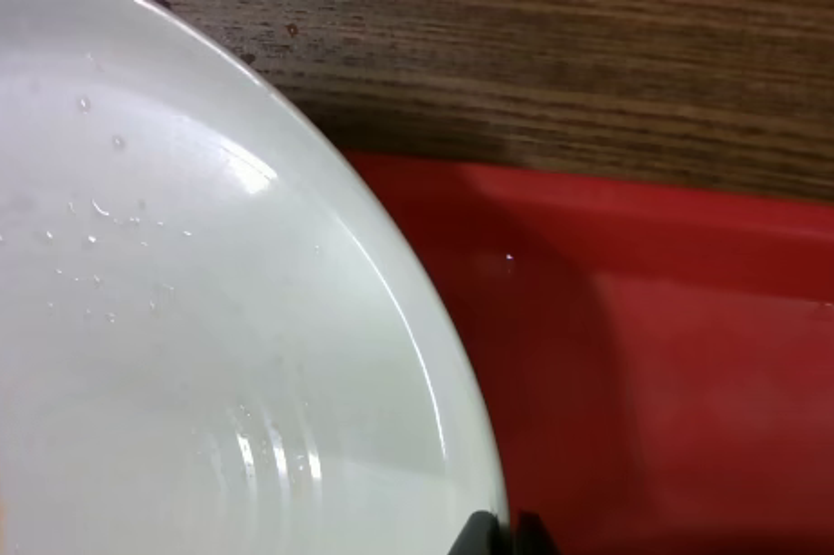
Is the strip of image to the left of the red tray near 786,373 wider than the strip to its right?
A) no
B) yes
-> B
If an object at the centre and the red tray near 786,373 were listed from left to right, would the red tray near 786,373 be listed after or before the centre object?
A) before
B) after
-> B
